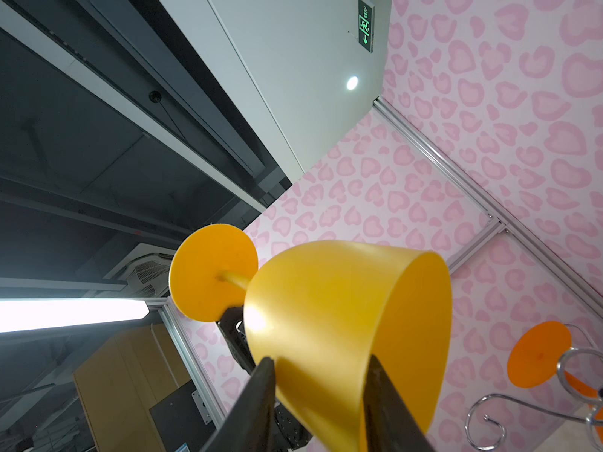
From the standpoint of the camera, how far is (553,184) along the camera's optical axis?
0.53 m

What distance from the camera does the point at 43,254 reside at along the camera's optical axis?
2376 millimetres

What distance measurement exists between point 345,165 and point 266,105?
4.765ft

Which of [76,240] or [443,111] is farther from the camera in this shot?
[76,240]

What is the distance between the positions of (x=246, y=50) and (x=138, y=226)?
1.82 m

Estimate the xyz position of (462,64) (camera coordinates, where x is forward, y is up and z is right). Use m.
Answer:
(0.549, 0.340, 0.365)

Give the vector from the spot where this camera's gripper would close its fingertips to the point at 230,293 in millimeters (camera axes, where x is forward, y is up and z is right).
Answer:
(127, -3, -65)

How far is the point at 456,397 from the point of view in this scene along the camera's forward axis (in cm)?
67.5

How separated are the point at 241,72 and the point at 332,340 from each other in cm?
202.2

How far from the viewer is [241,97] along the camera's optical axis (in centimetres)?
191.5

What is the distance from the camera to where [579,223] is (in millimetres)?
536

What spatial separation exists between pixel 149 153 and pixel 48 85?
2.772 ft

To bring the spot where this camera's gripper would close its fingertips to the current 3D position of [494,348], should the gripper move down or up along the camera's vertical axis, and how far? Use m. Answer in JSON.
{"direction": "down", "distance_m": 0.272}

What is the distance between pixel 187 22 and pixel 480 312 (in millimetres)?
1825

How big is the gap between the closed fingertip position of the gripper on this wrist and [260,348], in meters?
0.03

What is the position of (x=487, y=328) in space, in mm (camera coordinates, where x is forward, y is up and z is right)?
(689, -274, 535)

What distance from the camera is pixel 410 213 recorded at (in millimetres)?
812

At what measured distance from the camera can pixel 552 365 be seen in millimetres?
220

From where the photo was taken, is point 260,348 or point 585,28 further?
point 585,28

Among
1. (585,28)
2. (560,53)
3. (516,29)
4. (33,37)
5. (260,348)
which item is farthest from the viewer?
(33,37)

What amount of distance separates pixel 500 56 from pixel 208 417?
126.3 cm

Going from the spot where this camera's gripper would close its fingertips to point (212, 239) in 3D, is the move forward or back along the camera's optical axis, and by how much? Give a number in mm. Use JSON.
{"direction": "forward", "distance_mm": 116}

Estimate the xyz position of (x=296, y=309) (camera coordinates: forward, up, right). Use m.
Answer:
(0.095, -0.029, -0.001)

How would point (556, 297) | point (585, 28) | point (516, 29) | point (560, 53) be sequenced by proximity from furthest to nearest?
point (556, 297)
point (516, 29)
point (560, 53)
point (585, 28)

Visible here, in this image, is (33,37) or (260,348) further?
(33,37)

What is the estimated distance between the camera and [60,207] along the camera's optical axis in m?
1.89

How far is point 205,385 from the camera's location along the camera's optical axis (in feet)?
2.73
